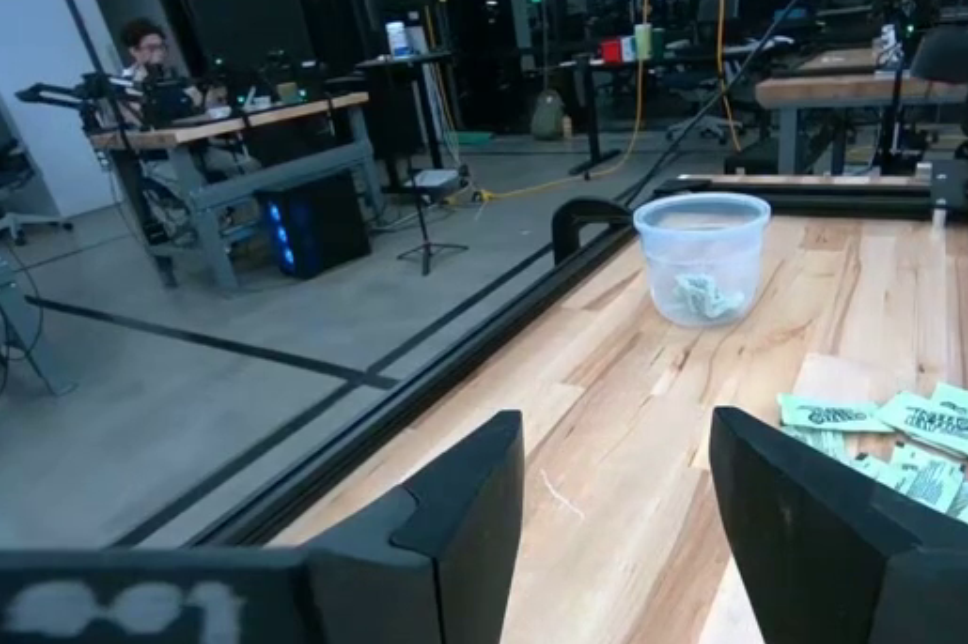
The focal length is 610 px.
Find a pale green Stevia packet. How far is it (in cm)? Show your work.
Position in the image: (846, 417)
Edge pixels: (783, 410), (876, 419)
Span in the image = sqrt((876 - 783)^2 + (419 - 410)^2) = 93 px
Real span ≈ 5.2 cm
Distance = focal length * real span / span in the image = 610 * 5.2 / 93 = 34.1 cm
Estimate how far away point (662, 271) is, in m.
0.472
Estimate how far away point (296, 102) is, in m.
2.837
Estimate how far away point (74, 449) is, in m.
1.924
